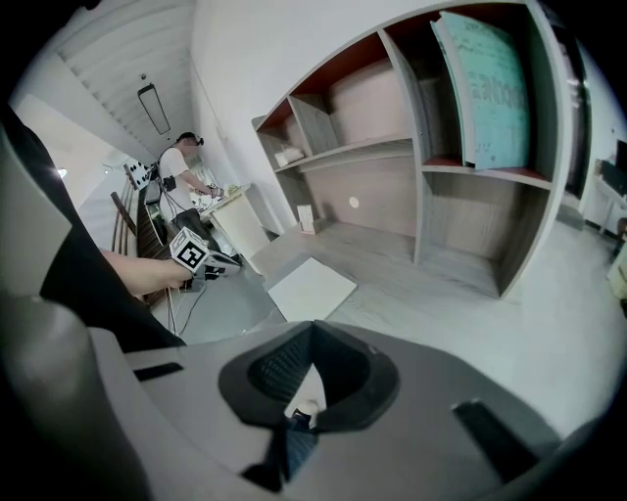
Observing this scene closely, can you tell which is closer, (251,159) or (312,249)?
(312,249)

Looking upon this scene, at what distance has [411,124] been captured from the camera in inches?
7.49

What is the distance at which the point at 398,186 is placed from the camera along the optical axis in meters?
0.413

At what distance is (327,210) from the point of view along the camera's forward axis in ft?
2.535

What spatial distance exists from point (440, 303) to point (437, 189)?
300 mm

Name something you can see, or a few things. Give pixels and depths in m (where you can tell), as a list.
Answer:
- notebook (312, 287): 0.462 m
- green sheet (480, 89)

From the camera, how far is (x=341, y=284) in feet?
1.412

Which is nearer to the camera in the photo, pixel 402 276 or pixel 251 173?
pixel 402 276

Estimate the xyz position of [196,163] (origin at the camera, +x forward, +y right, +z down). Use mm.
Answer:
(3411, -3602, -2586)

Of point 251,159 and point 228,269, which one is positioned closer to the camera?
point 228,269

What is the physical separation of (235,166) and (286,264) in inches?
61.86

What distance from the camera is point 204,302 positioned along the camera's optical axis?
1.351 metres

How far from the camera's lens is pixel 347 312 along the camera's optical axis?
1.174ft

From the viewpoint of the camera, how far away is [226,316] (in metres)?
1.101

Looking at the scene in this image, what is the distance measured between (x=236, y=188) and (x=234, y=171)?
0.715 m

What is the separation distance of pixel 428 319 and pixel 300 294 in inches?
14.01

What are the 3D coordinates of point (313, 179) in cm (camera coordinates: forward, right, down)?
(69.8, -0.9, -34.6)

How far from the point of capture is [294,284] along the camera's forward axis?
1.650 ft
